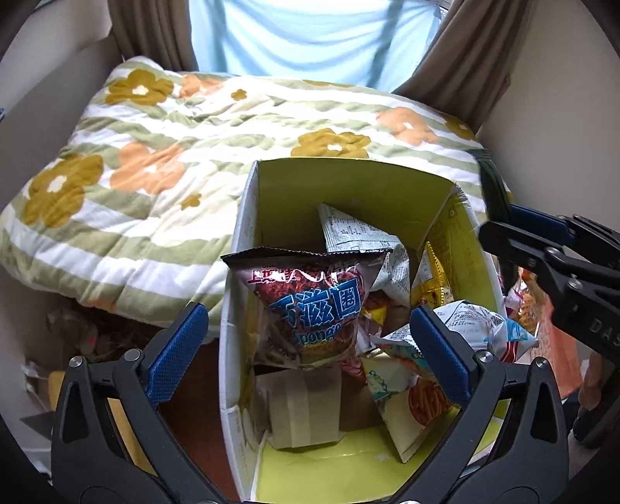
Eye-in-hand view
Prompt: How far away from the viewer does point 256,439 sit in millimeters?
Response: approx. 159 mm

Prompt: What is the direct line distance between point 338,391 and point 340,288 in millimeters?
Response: approx. 116 mm

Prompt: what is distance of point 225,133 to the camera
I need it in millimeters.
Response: approx. 716 mm

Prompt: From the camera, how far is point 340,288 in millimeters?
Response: approx. 153 mm

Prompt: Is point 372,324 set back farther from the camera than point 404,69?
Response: no

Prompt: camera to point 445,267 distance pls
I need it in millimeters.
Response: approx. 277 mm

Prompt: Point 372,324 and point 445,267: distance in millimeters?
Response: approx. 138 mm

